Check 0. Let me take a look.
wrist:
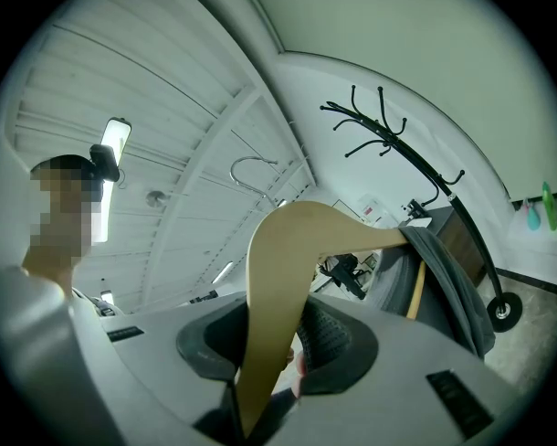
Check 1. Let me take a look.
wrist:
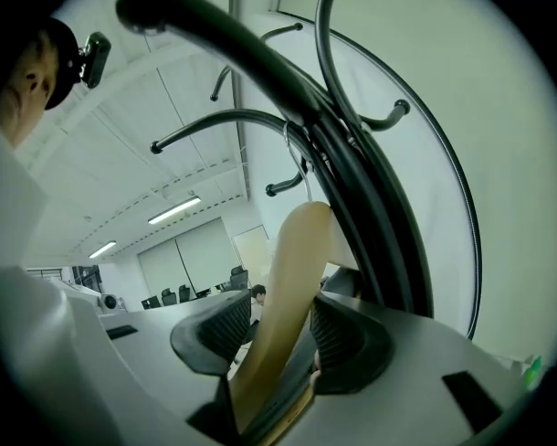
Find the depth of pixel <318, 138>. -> About 11.0 cm
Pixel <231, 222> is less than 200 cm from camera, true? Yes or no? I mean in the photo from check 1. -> No
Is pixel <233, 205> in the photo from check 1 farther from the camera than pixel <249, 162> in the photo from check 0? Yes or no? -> Yes
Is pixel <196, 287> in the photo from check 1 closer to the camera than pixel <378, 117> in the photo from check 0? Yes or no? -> No
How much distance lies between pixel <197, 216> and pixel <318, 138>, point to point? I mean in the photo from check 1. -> About 427.5 cm
